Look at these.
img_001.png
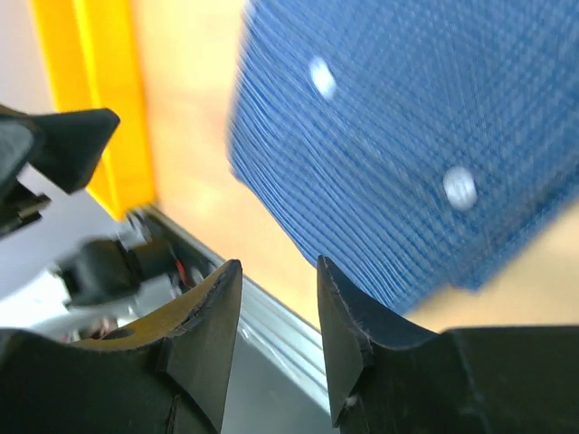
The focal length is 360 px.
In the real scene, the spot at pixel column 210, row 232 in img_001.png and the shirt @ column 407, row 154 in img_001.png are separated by thirty-three centimetres, point to point.
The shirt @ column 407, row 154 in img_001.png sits seventeen centimetres from the camera.
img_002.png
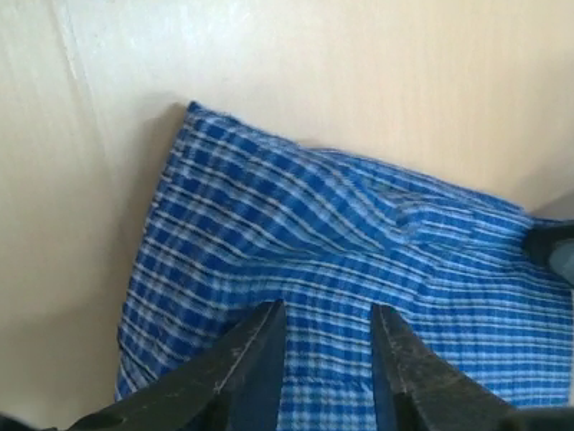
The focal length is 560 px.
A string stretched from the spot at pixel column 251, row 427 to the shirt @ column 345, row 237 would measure eight centimetres.
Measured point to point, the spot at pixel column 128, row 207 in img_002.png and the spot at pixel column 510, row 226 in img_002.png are fifteen centimetres apart.
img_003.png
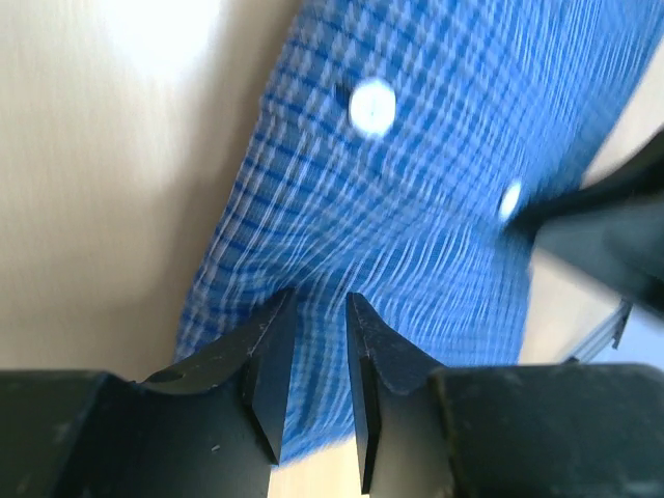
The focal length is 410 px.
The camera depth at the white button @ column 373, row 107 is twelve centimetres.
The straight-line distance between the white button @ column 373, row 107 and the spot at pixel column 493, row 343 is eighteen centimetres.
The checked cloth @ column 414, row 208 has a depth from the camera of fifteen centimetres.
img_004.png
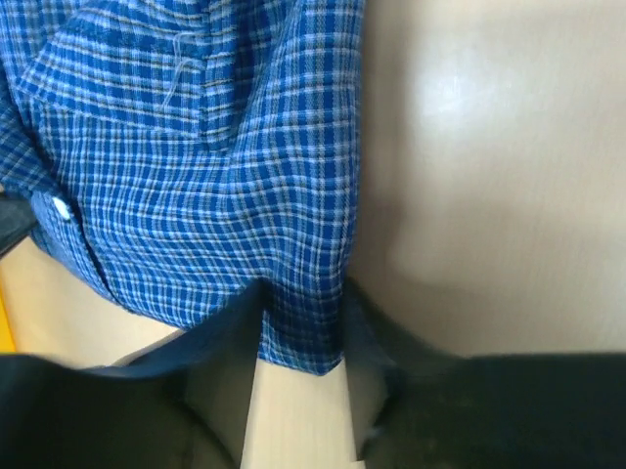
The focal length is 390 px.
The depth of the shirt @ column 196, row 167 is fifteen centimetres.
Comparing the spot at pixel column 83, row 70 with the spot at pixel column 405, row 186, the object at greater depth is the spot at pixel column 83, row 70.
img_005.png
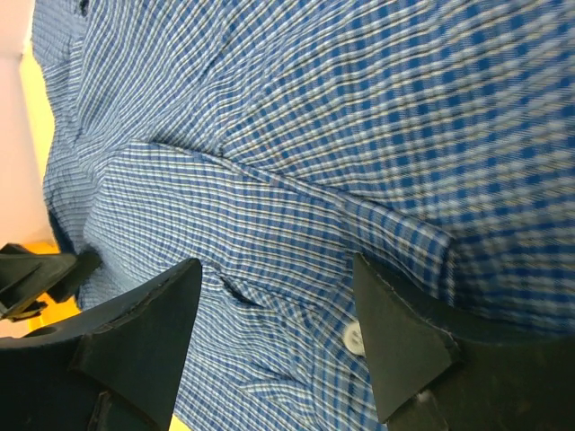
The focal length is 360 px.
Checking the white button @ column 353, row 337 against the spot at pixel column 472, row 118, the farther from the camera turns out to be the white button @ column 353, row 337.
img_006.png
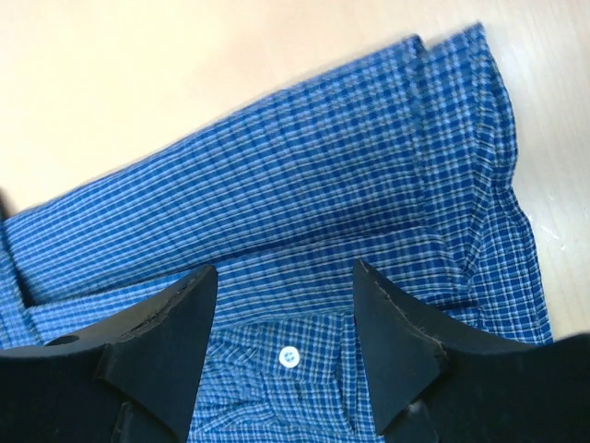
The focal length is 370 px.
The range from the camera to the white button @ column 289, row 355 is twenty-two centimetres.
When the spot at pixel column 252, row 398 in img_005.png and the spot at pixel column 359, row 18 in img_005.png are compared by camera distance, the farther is the spot at pixel column 252, row 398 in img_005.png.
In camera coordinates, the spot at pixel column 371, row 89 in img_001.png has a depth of eighteen centimetres.
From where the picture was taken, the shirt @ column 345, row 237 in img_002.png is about sixteen centimetres away.
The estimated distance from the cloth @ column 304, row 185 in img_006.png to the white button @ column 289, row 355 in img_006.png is ten centimetres.
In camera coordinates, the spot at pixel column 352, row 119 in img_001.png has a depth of nineteen centimetres.
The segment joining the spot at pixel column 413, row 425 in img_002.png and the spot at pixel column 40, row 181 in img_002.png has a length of eleven centimetres.
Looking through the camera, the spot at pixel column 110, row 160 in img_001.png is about forty-nine centimetres away.
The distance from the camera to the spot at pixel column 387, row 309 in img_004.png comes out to fourteen centimetres.
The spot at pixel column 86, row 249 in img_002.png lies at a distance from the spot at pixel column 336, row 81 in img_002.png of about nine centimetres.
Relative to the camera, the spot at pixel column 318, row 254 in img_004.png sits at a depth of thirteen centimetres.
